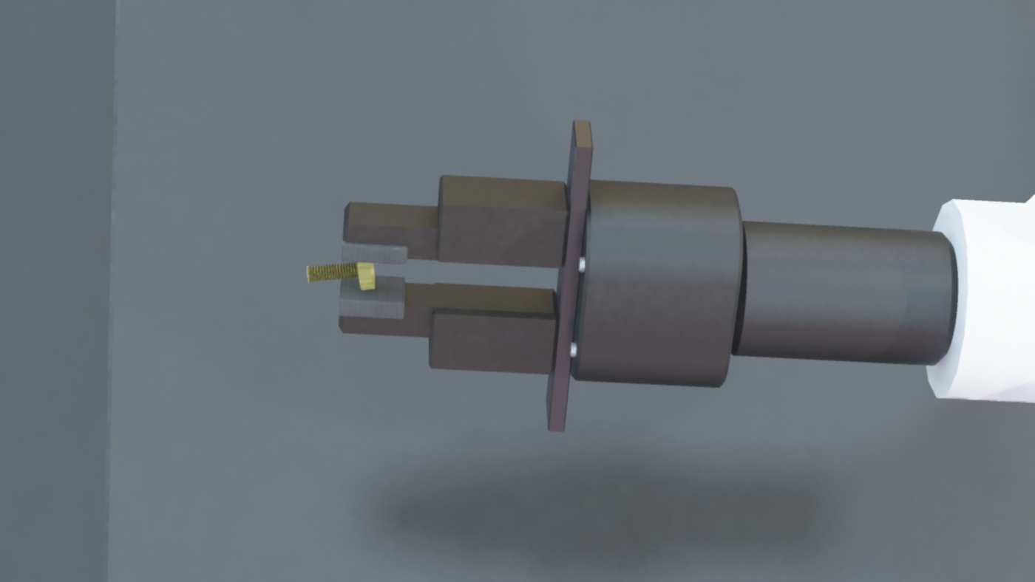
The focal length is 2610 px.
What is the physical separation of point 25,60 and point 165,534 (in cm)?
95.9

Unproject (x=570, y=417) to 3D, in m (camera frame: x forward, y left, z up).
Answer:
(1.065, -0.022, -0.052)

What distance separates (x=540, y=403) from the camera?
3.500 ft

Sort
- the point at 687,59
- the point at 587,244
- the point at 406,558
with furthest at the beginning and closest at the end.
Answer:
the point at 687,59 → the point at 406,558 → the point at 587,244

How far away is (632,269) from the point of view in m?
0.878

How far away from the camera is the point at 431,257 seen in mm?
893

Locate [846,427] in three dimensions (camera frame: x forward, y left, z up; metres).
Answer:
(1.065, -0.134, -0.056)

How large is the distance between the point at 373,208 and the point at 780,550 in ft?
0.835

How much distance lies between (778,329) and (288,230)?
273 millimetres

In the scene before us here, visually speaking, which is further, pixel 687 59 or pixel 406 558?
pixel 687 59

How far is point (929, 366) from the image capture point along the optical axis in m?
0.934

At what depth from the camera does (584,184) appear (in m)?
0.877

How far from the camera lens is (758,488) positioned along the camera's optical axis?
1.056 m

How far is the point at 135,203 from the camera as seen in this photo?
109.3cm

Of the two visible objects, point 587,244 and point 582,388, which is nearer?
point 587,244

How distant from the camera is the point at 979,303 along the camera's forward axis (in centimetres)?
88.2

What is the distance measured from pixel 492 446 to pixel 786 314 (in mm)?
206

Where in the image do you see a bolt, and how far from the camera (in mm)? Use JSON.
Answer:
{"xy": [344, 272], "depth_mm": 902}
